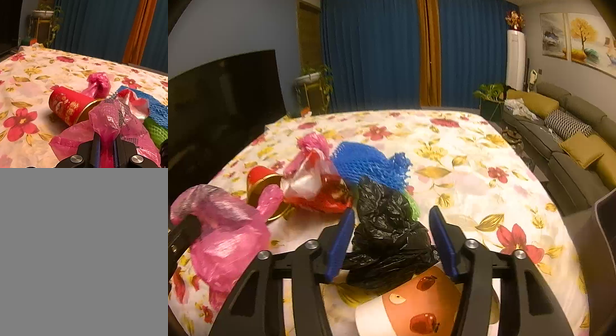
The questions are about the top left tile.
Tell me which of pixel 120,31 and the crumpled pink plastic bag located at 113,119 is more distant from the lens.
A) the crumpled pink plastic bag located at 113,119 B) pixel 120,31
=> B
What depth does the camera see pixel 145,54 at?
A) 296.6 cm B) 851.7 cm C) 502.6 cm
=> A
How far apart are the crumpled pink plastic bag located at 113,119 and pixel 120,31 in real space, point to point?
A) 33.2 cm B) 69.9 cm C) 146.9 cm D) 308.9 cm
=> D
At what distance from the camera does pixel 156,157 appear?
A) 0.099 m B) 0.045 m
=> A
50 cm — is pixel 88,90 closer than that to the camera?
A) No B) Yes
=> B
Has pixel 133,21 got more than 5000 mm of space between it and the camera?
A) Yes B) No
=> B
